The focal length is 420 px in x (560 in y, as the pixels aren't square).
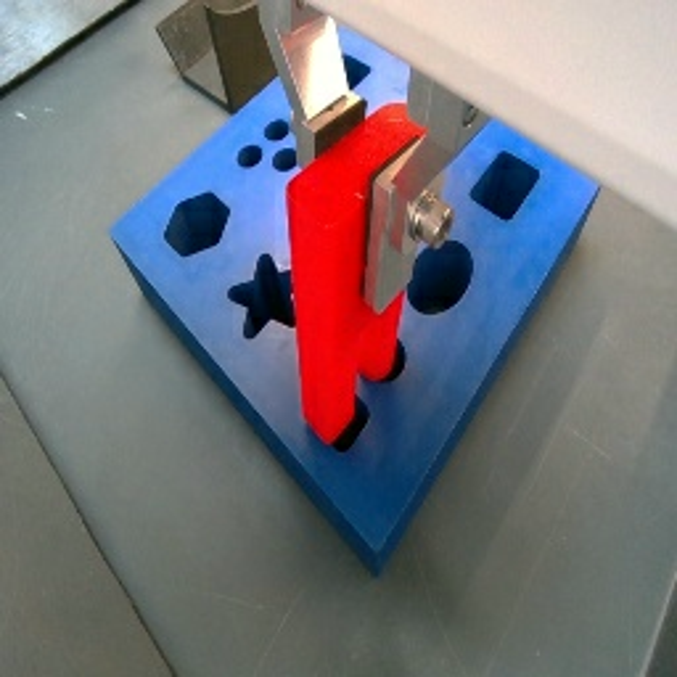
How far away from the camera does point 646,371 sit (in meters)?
0.252

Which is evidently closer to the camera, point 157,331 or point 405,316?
point 405,316

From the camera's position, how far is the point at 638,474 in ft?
0.746

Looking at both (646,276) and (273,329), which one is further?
(646,276)

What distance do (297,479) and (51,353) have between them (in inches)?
7.86

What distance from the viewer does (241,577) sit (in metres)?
0.223

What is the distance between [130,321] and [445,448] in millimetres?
230

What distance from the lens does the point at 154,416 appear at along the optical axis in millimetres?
267

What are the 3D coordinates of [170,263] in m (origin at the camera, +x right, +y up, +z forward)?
(-0.098, 0.036, 0.254)

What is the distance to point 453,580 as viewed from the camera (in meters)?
0.214

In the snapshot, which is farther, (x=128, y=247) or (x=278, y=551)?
(x=128, y=247)

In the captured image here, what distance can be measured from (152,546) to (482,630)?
0.592 feet

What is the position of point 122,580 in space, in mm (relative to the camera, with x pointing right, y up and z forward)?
(-115, -100, 228)

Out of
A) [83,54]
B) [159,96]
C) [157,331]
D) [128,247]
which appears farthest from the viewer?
[83,54]

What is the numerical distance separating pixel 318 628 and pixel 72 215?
0.322 metres

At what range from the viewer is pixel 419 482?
18.7cm

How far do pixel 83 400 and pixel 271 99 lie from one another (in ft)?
0.691

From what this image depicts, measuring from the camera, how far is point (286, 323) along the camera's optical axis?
0.275 m

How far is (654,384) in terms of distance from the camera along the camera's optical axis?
24.8 centimetres

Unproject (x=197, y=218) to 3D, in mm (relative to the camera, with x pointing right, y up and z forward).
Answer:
(-93, 64, 287)

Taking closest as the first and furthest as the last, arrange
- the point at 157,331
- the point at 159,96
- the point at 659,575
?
1. the point at 659,575
2. the point at 157,331
3. the point at 159,96

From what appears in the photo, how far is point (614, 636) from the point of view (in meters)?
0.198

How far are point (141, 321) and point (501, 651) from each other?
10.73 inches
